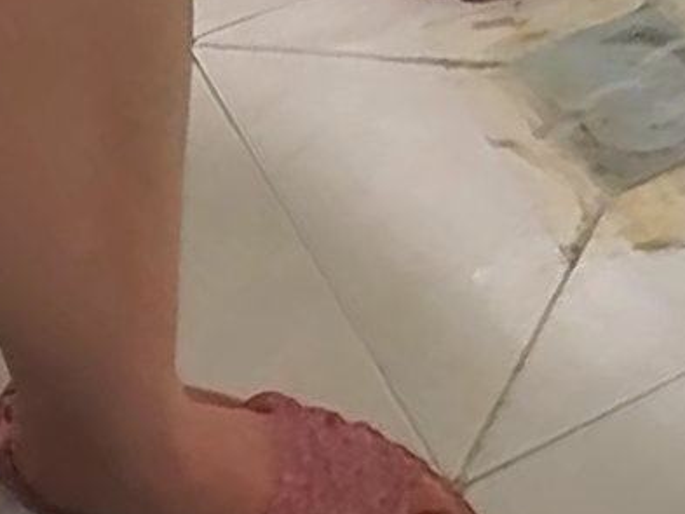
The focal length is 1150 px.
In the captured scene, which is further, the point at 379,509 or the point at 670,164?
the point at 670,164

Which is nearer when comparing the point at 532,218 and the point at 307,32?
the point at 532,218

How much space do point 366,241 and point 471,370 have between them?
8.7cm

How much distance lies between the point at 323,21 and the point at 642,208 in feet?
0.684

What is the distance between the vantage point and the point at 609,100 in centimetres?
60.6

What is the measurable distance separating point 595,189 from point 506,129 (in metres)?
0.058

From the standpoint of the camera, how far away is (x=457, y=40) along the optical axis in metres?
0.636

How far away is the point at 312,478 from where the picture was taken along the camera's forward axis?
1.499 feet

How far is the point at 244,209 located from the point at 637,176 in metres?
0.198

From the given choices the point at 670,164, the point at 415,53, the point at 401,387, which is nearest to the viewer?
the point at 401,387

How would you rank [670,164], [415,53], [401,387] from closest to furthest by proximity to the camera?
[401,387] < [670,164] < [415,53]

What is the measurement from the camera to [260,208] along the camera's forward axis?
590mm

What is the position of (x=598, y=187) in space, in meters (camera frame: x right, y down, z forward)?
(0.130, -0.036, 0.586)

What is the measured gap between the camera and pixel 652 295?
559mm

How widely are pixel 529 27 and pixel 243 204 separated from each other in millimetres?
194

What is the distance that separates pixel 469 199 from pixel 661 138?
0.106 m

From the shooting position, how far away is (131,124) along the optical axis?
30.1 cm

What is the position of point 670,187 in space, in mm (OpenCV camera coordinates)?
(162, -35, 574)

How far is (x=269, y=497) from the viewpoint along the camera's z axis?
1.466 ft

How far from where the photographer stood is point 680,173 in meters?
0.579

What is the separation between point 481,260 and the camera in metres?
0.569

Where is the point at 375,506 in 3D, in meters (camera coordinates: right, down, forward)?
(0.013, 0.099, 0.464)

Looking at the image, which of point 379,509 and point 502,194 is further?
point 502,194
